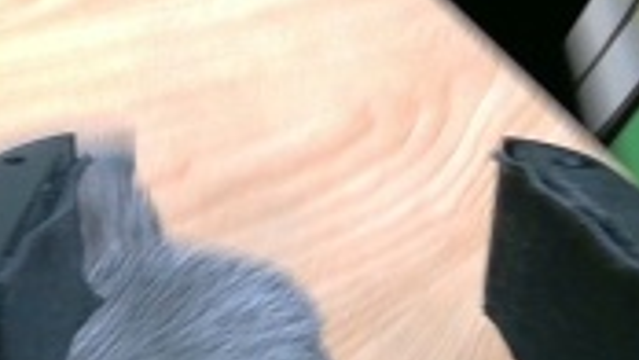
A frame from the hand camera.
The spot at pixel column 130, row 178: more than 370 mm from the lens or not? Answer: no
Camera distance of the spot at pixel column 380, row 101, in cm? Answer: roughly 40.1 cm
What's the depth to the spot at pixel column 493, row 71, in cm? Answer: roughly 52.6 cm
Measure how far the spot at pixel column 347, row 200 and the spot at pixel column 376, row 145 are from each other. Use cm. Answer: roughly 5.3 cm
